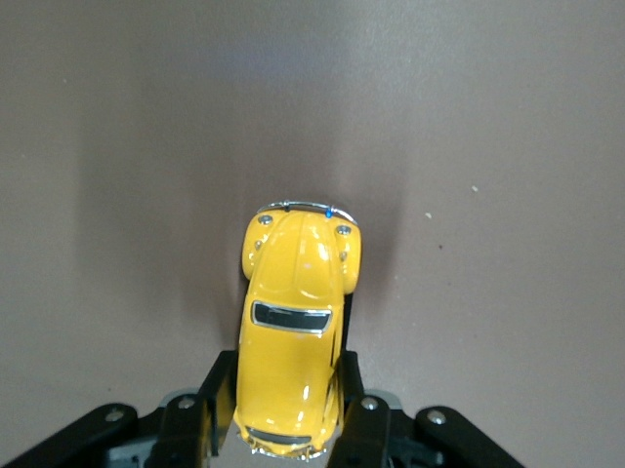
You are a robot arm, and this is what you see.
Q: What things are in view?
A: Toy car, black gripper fingers, grey surface
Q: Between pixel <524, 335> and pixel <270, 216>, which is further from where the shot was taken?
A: Pixel <524, 335>
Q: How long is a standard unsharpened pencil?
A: A standard unsharpened pencil is about 19 centimetres long.
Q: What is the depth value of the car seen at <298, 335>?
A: 13.6 centimetres
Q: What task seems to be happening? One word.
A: Grasping
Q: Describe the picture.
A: A yellow toy car sits between two black gripper fingers over a plain grey surface, seen from above.
